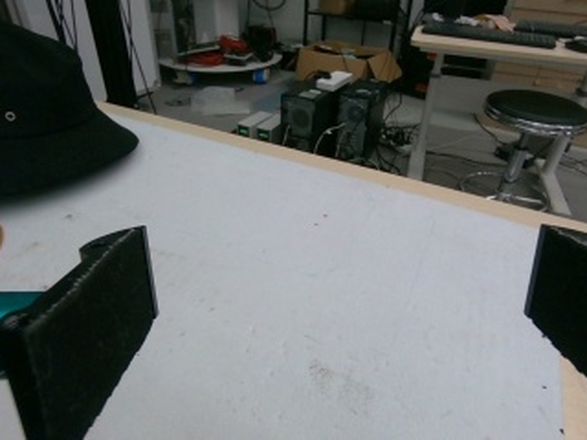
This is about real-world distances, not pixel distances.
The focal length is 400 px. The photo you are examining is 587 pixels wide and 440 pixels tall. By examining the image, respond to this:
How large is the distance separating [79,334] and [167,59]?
10.285 feet

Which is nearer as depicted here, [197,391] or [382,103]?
[197,391]

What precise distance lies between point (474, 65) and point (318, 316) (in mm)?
2627

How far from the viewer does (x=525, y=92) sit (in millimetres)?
1384

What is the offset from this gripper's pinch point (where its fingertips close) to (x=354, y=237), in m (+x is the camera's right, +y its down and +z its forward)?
(0.056, 0.012, 0.316)

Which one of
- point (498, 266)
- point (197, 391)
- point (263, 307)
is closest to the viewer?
point (197, 391)

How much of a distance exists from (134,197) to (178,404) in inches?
11.14

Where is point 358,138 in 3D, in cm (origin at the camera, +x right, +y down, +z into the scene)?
(30.2, -38.0, 185.4)

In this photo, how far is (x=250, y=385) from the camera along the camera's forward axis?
28.4 centimetres

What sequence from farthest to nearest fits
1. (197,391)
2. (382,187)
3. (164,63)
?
1. (164,63)
2. (382,187)
3. (197,391)

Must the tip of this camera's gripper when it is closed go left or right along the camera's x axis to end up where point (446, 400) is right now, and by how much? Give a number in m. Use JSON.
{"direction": "right", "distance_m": 0.098}

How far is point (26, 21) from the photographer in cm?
162.9

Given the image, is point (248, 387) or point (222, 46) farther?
point (222, 46)

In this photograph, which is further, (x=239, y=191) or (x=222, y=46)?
(x=222, y=46)

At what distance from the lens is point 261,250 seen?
1.334 ft

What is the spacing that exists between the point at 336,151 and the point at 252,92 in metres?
1.182

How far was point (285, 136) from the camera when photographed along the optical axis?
1.797m

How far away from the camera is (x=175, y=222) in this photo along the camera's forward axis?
441 millimetres

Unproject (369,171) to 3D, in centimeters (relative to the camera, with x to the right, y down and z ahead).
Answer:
(11.0, -7.0, 57.5)

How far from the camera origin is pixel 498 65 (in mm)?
2266

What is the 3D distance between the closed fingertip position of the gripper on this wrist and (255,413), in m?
0.202

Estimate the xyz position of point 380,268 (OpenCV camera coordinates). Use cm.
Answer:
(8.5, 4.7, 39.0)

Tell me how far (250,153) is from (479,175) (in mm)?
1615

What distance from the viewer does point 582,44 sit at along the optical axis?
1254 mm

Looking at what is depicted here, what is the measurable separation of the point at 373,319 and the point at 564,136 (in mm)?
1189

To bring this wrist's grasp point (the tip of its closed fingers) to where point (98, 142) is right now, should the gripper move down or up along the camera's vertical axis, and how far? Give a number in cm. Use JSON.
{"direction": "up", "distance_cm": 10.7}

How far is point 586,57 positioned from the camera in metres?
1.190
